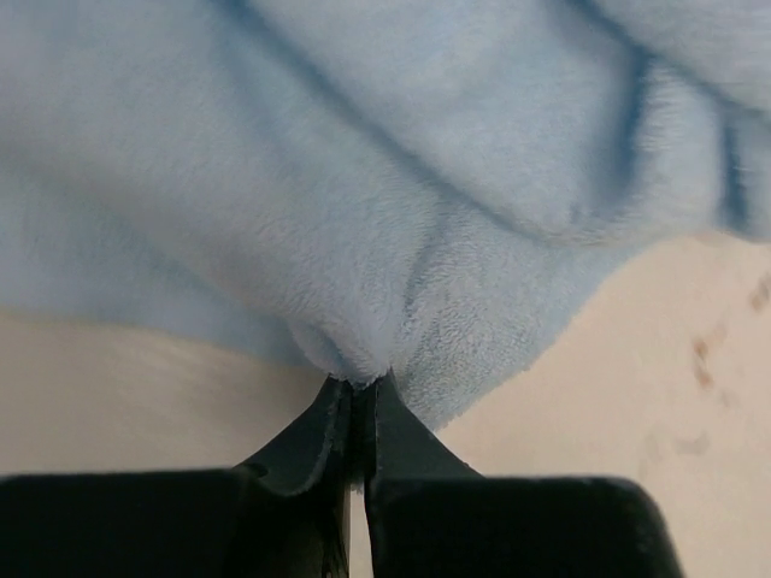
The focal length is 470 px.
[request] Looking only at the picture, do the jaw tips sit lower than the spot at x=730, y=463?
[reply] No
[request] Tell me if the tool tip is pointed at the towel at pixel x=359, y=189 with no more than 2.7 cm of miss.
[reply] No
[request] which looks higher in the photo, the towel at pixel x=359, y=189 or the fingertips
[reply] The towel at pixel x=359, y=189
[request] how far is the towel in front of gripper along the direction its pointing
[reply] Roughly 3.6 cm
